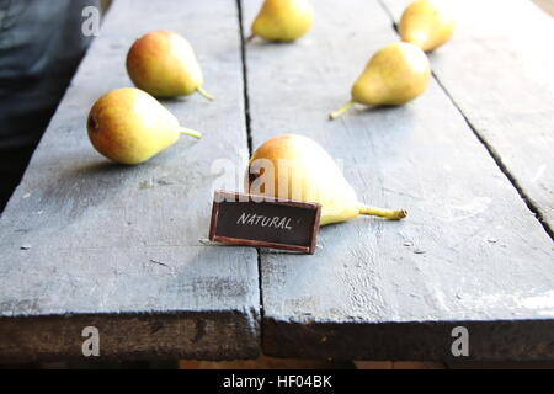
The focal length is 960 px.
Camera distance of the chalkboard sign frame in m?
0.619
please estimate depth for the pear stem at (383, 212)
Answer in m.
0.658
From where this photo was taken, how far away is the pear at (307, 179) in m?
0.644
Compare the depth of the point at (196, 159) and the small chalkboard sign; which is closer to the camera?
small chalkboard sign
